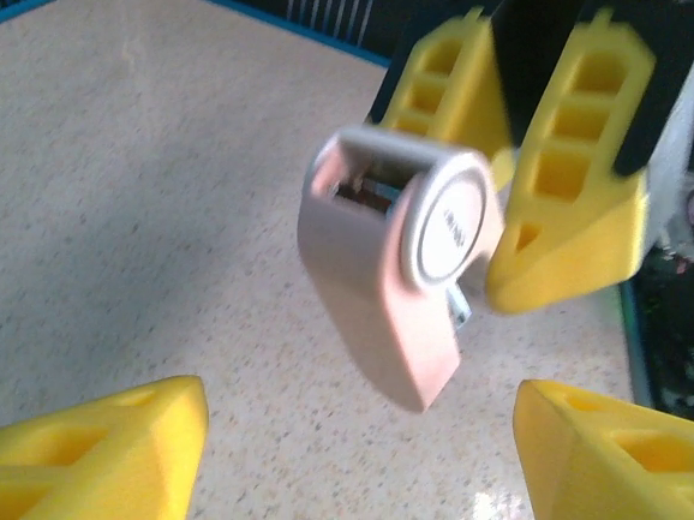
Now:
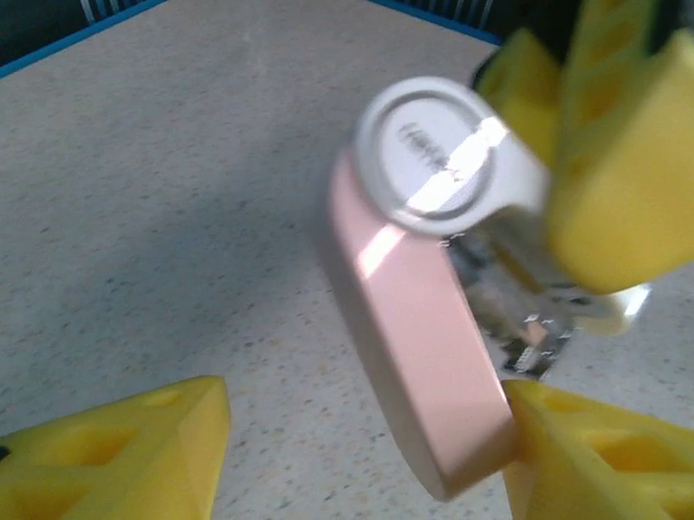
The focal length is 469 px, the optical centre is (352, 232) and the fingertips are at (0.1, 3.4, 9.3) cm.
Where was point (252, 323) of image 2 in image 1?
[155, 345]
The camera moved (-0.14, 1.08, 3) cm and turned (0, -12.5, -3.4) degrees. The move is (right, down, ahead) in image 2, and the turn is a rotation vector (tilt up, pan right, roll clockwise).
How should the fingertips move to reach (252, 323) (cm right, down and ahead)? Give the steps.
In image 1: (155, 345)
Lens distortion: small
Corrected for the turn = (155, 345) rotated by (0, 12.5, 3.4) degrees = (261, 330)
Parallax in x = 261 − 252 = 9 px, too small to triangulate
Estimated depth ≈ 30.1 cm
Right of the camera = (x − centre x) × depth ÷ focal length = (252 − 352) × 30.1 ÷ 469 = -6.4 cm
Down from the camera = (y − centre y) × depth ÷ focal length = (323 − 232) × 30.1 ÷ 469 = 5.8 cm
From the fingertips = (right, down, depth) − fingertips = (-6.4, 5.8, 30.1) − (0.1, 3.4, 9.3) = (-6.5, 2.4, 20.8) cm
Between the fingers? no
